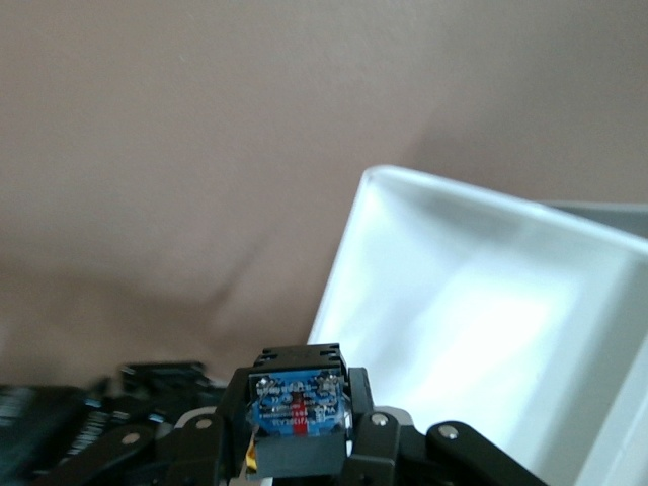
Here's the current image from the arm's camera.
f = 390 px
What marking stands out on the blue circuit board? There is a red stripe on the blue circuit board.
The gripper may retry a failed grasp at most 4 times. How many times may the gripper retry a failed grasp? The gripper may retry a failed grasp at most 4 times.
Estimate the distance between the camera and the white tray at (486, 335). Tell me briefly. I'd estimate 23.0 cm.
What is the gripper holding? Nothing that can be seen
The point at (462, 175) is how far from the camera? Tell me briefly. Estimated at 29.4 cm.
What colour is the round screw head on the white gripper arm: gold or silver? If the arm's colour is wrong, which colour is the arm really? Black
